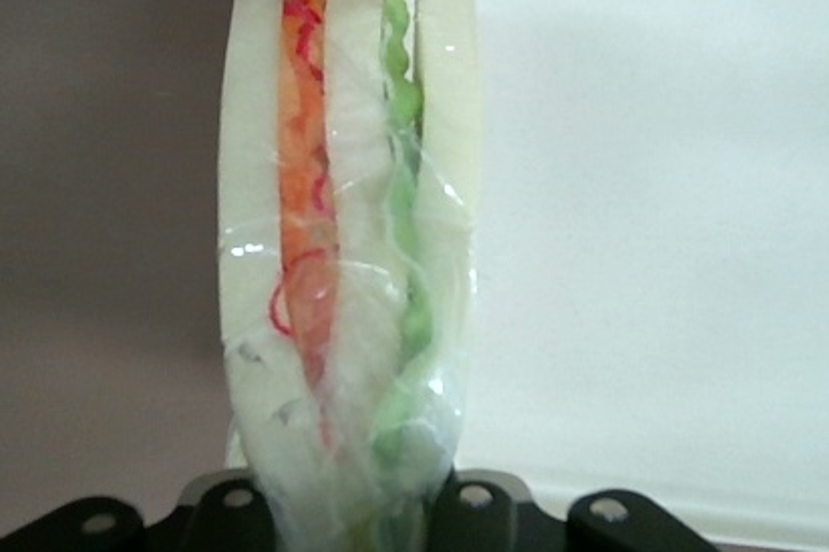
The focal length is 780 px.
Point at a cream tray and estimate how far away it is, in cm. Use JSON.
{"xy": [741, 196], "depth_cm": 31.0}
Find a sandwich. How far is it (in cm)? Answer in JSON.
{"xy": [349, 236], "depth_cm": 12.9}
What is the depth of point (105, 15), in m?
0.261
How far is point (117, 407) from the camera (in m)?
0.312
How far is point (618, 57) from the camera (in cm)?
28.5
